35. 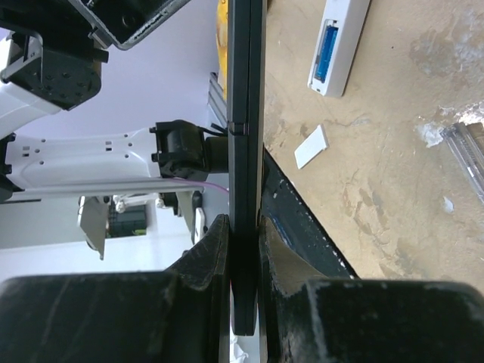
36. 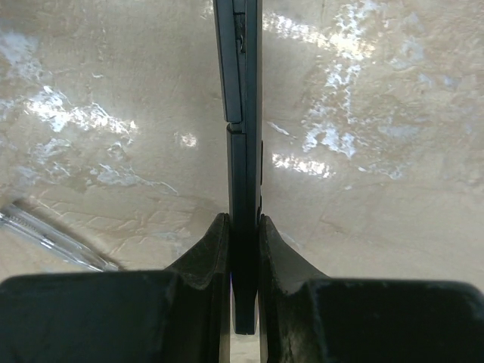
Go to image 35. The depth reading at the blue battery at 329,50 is 26.0 cm.
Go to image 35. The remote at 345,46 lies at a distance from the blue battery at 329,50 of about 1.6 cm.
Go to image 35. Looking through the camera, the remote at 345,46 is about 24.8 cm away.
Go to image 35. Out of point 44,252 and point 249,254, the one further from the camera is point 44,252.
